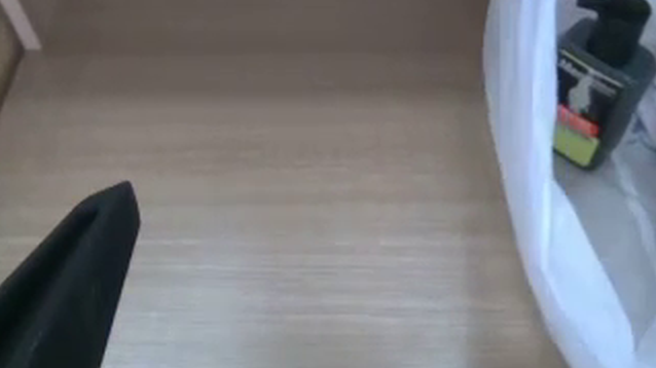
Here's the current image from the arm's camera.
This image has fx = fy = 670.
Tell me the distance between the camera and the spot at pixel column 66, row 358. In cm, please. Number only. 9.7
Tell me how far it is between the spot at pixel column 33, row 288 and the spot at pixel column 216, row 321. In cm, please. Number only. 34.9
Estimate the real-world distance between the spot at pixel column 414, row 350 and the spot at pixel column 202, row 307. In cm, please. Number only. 14.2
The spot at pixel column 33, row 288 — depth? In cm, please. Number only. 9.9
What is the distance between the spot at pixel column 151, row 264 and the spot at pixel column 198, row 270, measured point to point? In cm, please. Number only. 3.4
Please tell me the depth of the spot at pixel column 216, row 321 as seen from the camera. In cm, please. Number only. 43.9
